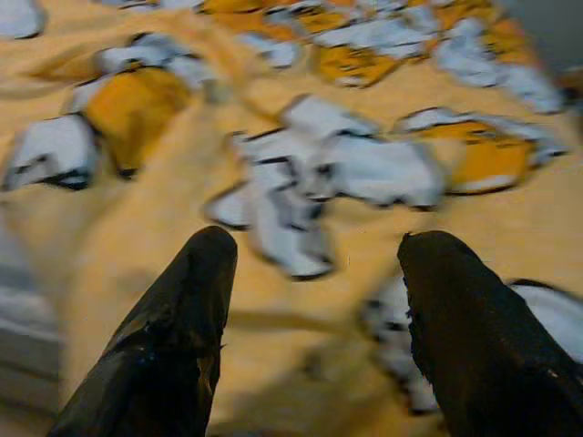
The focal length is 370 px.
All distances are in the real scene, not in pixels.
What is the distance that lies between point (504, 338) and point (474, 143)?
389 millimetres

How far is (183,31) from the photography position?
0.473 m

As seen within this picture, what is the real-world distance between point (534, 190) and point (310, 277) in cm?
24.8

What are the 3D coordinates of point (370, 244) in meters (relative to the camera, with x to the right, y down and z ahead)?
(0.062, 0.022, 0.293)

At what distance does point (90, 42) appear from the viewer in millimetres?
393

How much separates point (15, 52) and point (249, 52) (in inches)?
10.31

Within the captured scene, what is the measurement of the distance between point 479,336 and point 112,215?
287 mm

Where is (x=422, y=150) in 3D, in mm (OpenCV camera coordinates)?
(118, -59, 336)

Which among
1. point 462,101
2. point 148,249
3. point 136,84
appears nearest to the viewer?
point 148,249

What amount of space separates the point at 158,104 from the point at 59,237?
15.5 centimetres

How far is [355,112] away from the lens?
44.2cm

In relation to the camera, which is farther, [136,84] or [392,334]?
[136,84]

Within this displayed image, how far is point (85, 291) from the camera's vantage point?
10.88 inches

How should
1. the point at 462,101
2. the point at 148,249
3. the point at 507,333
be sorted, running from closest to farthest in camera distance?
the point at 507,333
the point at 148,249
the point at 462,101

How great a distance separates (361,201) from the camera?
311 mm

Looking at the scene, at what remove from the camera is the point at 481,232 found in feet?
1.052

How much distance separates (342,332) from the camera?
27.3cm

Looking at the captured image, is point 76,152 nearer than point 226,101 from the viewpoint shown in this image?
Yes

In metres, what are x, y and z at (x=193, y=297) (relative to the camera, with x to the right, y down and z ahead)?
(-0.019, 0.016, 0.071)

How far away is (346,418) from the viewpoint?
0.310 metres

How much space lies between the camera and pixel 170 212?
29.8 cm

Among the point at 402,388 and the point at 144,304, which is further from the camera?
the point at 402,388

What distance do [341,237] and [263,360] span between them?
10.9 cm
